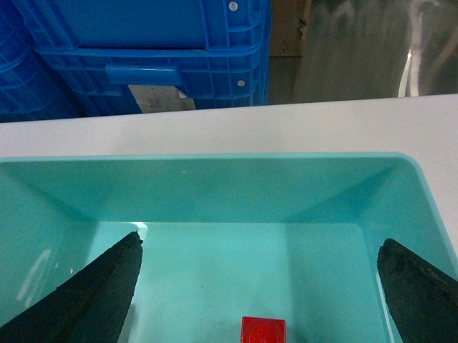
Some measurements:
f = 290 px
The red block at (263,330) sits 10.8 cm from the gripper's fingertips.
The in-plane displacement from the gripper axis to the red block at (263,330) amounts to 1.0 cm to the right and 10.2 cm down.
